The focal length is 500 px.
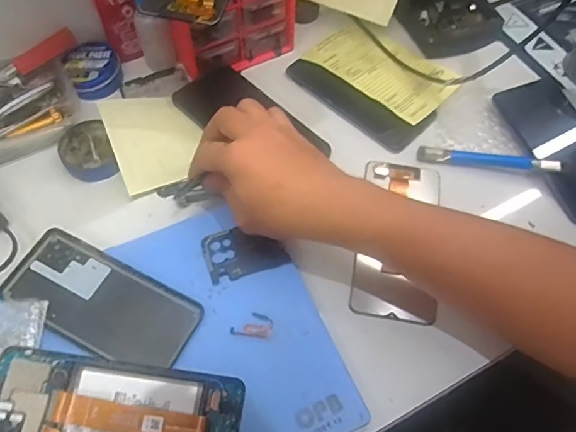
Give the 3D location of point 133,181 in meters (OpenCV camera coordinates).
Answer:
(-0.146, -0.033, 0.470)

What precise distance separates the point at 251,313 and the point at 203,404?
111 mm

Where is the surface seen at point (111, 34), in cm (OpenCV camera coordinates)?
(-18.9, -19.5, 53.6)

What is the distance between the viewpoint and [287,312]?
0.416 m

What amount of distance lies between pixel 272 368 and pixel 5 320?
212 millimetres

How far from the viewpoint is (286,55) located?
570mm

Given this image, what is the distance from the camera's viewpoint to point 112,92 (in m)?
0.558

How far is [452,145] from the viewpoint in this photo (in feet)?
1.663

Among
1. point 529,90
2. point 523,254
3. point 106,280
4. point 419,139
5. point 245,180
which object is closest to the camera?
point 523,254

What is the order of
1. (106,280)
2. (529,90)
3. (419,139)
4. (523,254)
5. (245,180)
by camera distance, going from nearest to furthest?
(523,254)
(245,180)
(106,280)
(419,139)
(529,90)

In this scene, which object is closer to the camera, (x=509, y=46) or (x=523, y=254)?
(x=523, y=254)

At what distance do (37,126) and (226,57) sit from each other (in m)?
0.212

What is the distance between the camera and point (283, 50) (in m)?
0.577

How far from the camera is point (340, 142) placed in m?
0.511

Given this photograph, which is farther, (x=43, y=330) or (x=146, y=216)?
(x=146, y=216)

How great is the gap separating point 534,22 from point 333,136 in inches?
11.89

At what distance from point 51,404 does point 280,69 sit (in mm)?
400

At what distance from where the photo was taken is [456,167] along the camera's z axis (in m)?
0.493

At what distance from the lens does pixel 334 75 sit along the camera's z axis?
21.35 inches

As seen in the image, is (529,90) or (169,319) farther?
(529,90)

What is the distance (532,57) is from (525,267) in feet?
1.136

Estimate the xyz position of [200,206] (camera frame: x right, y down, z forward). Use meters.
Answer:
(-0.083, -0.009, 0.472)

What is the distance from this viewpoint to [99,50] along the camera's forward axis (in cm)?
53.9
